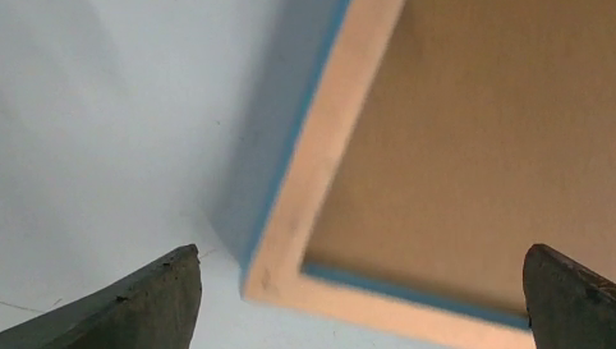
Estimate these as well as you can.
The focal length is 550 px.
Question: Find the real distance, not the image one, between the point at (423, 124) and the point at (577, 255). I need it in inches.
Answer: 3.4 in

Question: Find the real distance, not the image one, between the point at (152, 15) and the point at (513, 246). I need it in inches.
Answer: 5.9 in

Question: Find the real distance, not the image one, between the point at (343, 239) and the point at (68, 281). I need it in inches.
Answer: 3.9 in

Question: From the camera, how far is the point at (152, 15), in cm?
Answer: 17.2 cm

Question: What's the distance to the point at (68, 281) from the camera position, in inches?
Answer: 8.1 in

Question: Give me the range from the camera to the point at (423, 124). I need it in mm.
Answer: 185 mm

